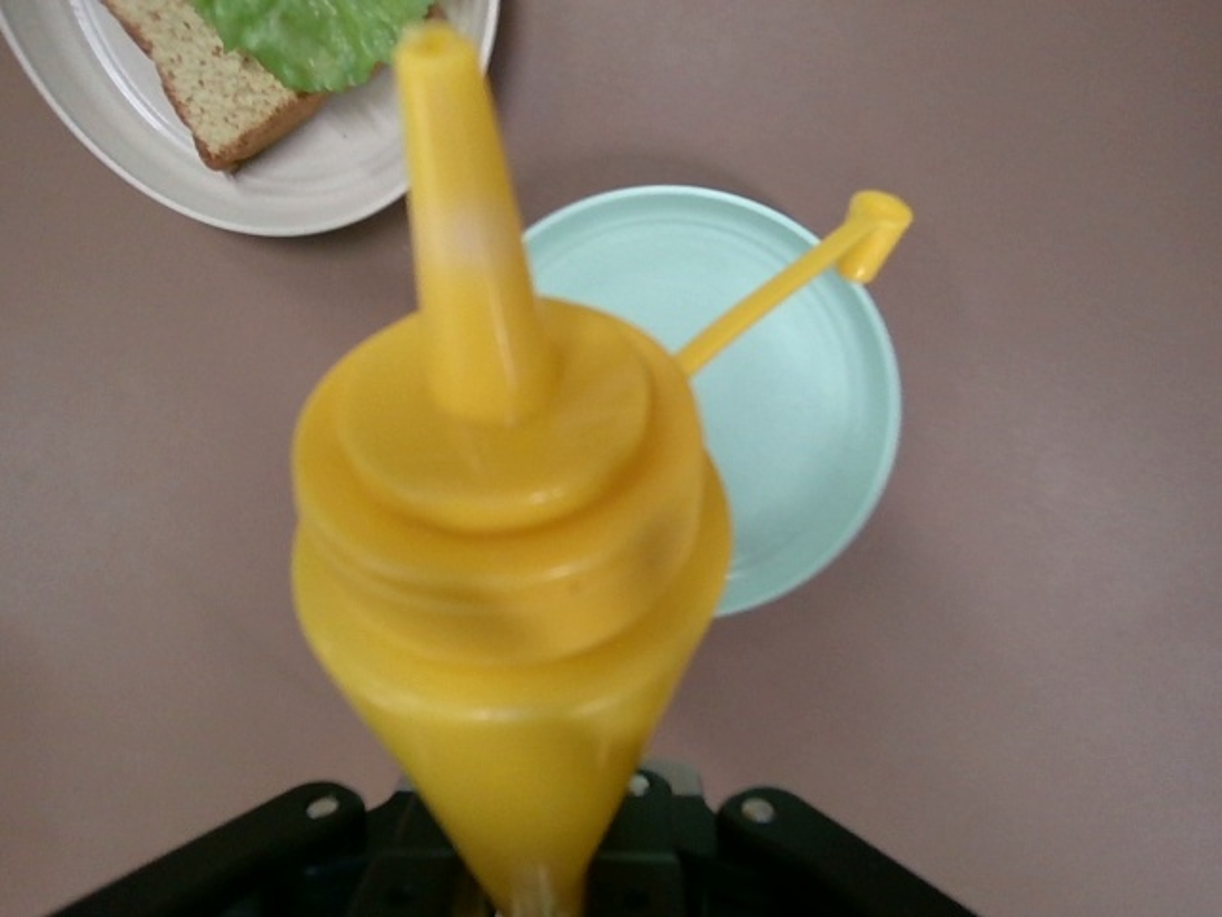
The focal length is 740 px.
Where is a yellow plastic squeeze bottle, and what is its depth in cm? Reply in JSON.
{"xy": [506, 554], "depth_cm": 7.1}
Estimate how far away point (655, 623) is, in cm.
8.0
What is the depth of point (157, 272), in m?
0.339
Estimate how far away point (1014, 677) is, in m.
0.387
